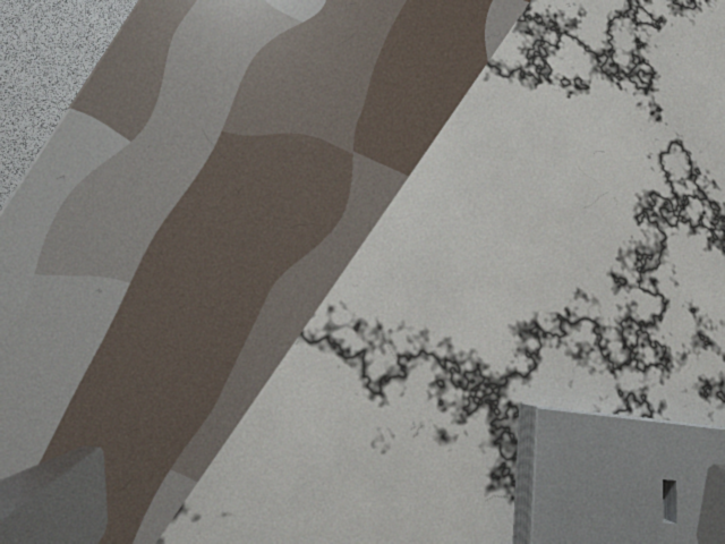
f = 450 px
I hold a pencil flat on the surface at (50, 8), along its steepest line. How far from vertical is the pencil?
90 deg
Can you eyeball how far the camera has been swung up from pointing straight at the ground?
15 deg
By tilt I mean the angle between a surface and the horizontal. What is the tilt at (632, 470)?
0 deg
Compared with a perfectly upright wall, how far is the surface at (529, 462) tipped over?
2 deg
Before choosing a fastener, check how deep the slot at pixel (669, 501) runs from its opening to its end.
0.005m
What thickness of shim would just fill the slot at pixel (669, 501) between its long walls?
0.005m
